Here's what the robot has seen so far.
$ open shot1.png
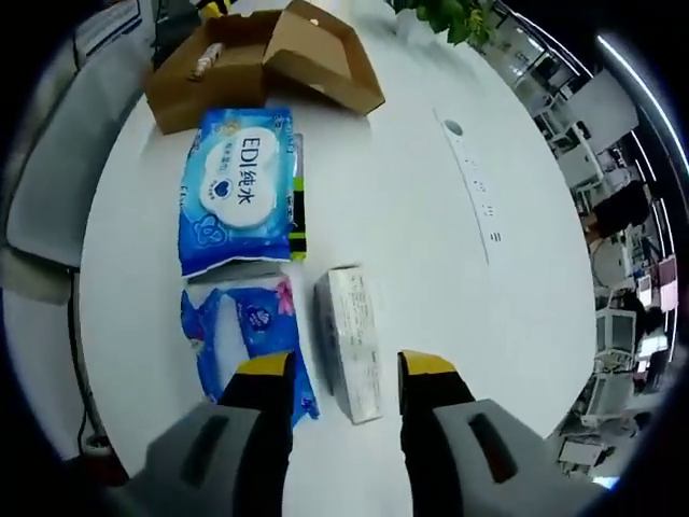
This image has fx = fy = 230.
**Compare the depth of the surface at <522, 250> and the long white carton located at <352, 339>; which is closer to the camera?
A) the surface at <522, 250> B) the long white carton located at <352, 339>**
B) the long white carton located at <352, 339>

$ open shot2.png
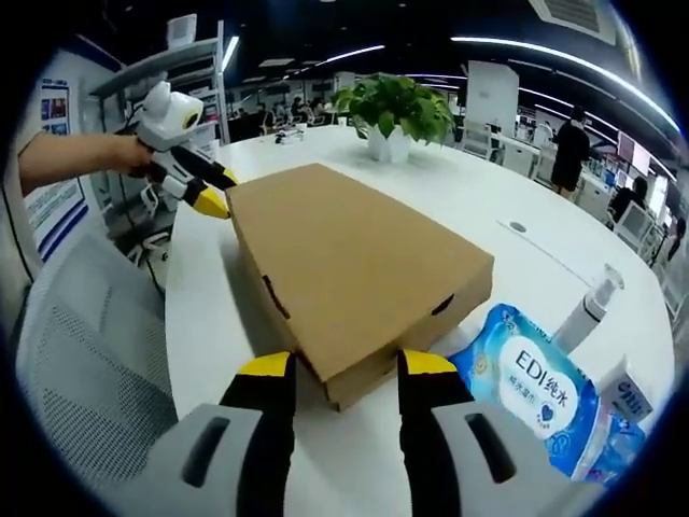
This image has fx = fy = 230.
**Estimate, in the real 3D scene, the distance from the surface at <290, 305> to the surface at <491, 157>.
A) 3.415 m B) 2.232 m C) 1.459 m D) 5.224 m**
A) 3.415 m

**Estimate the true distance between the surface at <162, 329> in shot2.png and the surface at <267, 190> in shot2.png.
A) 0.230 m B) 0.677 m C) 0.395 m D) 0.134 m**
A) 0.230 m

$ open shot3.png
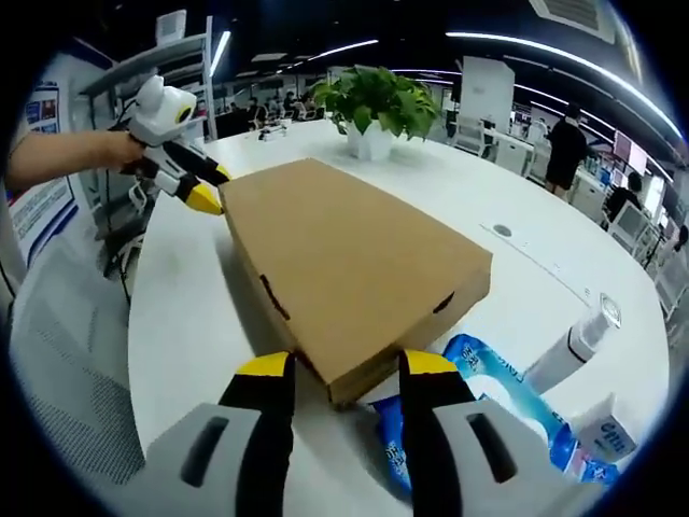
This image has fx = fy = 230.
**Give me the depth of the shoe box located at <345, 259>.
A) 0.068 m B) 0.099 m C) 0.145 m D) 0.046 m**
C) 0.145 m

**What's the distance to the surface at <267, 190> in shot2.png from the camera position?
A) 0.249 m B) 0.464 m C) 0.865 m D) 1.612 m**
A) 0.249 m

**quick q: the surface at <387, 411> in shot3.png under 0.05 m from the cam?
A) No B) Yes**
A) No

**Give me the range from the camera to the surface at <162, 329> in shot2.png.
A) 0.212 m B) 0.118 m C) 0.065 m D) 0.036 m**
A) 0.212 m

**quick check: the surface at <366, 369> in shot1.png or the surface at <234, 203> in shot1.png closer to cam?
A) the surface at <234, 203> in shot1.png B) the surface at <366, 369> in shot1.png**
B) the surface at <366, 369> in shot1.png

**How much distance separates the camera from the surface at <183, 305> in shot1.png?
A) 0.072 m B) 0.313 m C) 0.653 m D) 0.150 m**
D) 0.150 m

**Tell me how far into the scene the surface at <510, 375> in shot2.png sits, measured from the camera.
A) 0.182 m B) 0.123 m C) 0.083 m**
B) 0.123 m

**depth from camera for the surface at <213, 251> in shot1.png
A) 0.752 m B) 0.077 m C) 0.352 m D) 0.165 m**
D) 0.165 m

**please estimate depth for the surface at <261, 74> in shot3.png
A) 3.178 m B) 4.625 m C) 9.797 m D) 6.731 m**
B) 4.625 m

